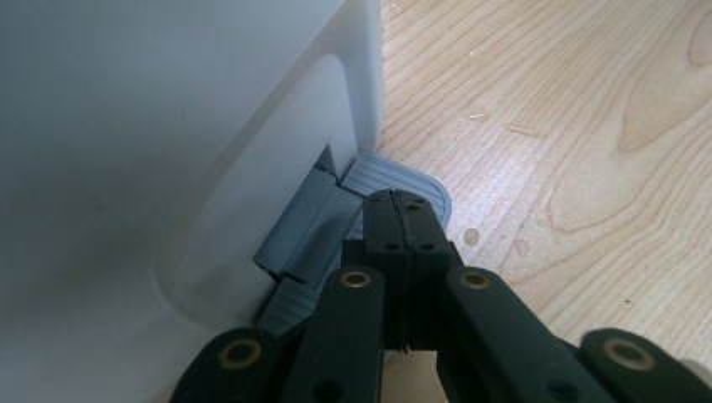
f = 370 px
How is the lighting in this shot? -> Dim and shadowy on the left, brighter on the right.
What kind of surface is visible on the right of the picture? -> It is a light surface with a wood-grain pattern.
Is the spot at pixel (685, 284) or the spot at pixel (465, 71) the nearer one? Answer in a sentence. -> For the spot at pixel (685, 284) versus the spot at pixel (465, 71), closer to the camera is the spot at pixel (685, 284).
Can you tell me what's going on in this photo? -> A black gripper with its fingers together is positioned over a grey ridged pedal at the base of a pale, smooth plastic object that looks like a bin.
